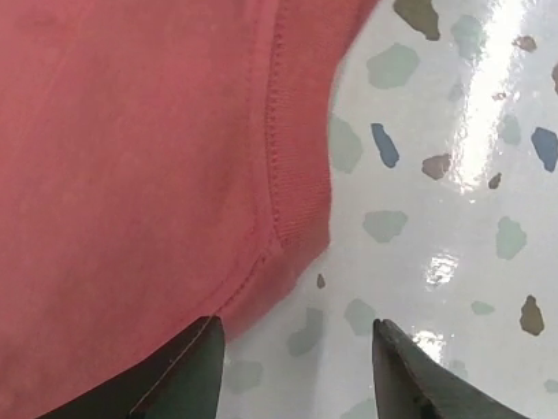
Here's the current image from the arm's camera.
Along the viewing direction, how far away is the spot at pixel (557, 36)? Reply in plain English. That's 18.0 centimeters.
Along the viewing direction, how far away is the spot at pixel (171, 306)? Reply in plain English. That's 17.5 centimeters.
Along the viewing direction, how far away is the spot at pixel (442, 121)? Reply in plain English. That's 18.5 centimeters.
Along the viewing direction, how far away is the spot at pixel (189, 410)? Reply in plain English. That's 10.7 centimeters.
Along the viewing direction, how far away is the spot at pixel (540, 285)? Reply in plain English. That's 18.7 centimeters.
Along the viewing direction, how far away is the spot at pixel (125, 264)? Reply in plain English. That's 17.3 centimeters.
The spot at pixel (540, 285) from the spot at pixel (442, 121), distance? Reply in plain English. My estimate is 7.1 centimeters.
